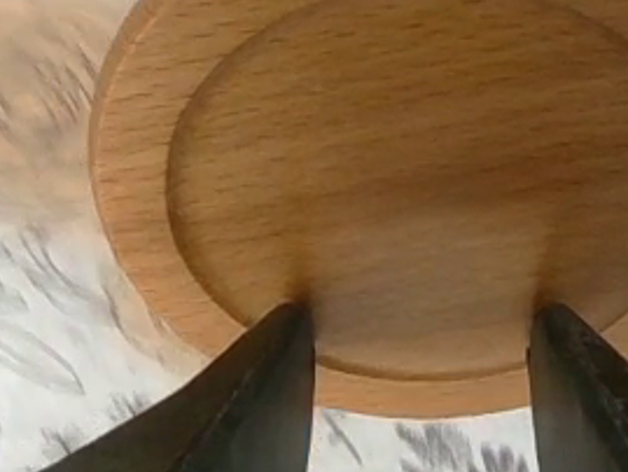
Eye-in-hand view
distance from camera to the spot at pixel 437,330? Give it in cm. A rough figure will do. Around 15 centimetres.
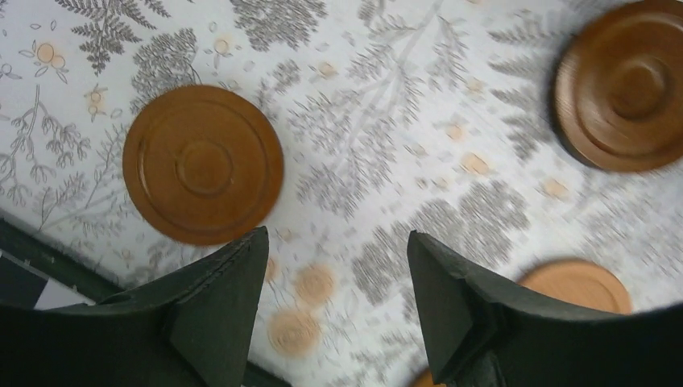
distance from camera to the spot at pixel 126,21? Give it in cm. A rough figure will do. Around 23 centimetres.
